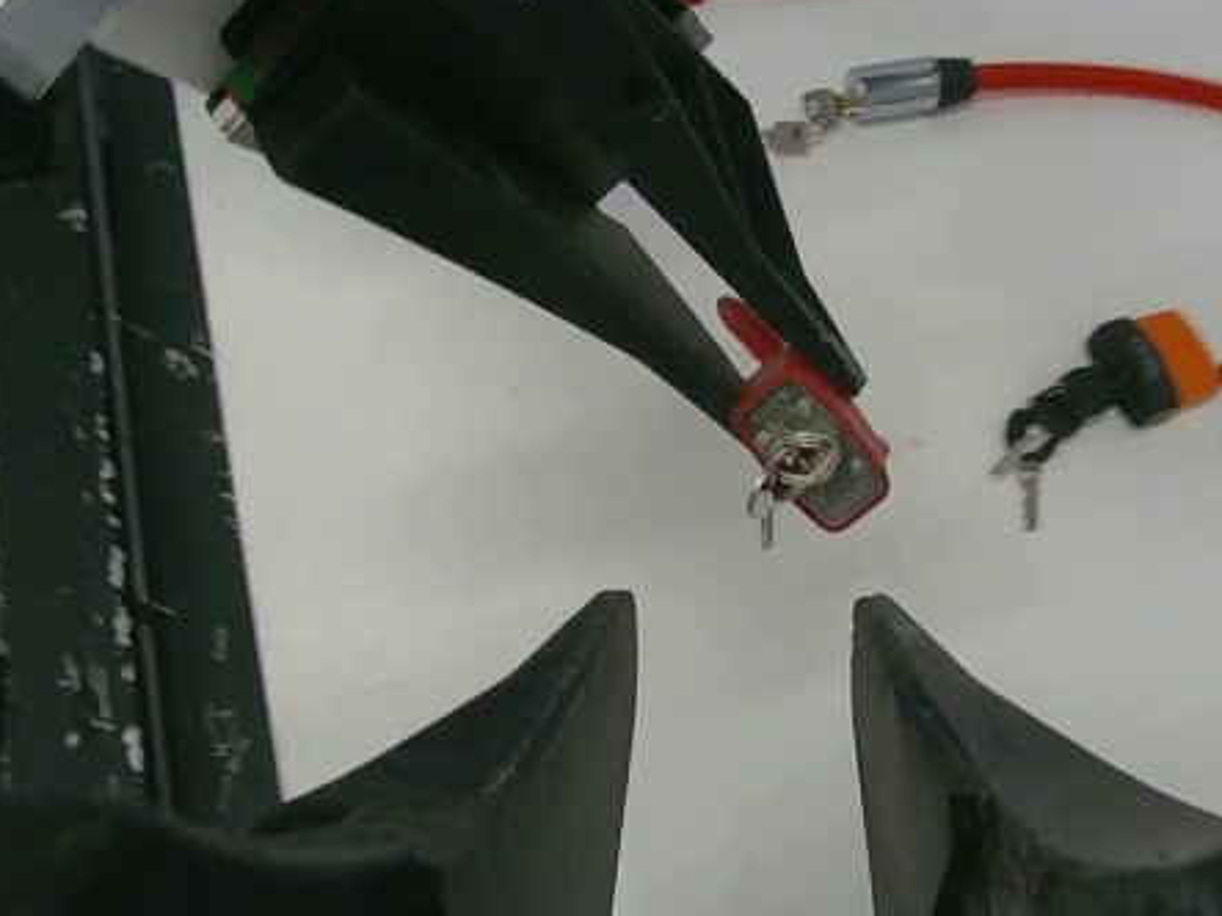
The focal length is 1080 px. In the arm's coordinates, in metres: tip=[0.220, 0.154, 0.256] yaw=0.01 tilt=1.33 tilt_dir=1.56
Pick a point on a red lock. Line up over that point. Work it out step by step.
Red lock: pixel (784, 404)
Where the gripper would land: (701, 859)
Error right in the picture ≈ 0.011 m
Error up in the picture ≈ 0.060 m
Picture right, in the arm's axes = (cos(yaw), sin(yaw)) = (cos(0.01), sin(0.01)) = (1.000, 0.010)
Picture up, in the arm's axes = (-sin(yaw), cos(yaw)) = (-0.010, 1.000)
Move = error right × picture right + error up × picture up = 0.011 × (1.000, 0.010) + 0.060 × (-0.010, 1.000) = (0.010, 0.060) m
Target = tip + move = (0.220, 0.154) + (0.010, 0.060) = (0.230, 0.214) m
Length of the move = √(0.010² + 0.060²) = 0.061 m
Lined up to begin with (within 0.02 m)? 0.061 ≥ 0.02, so no
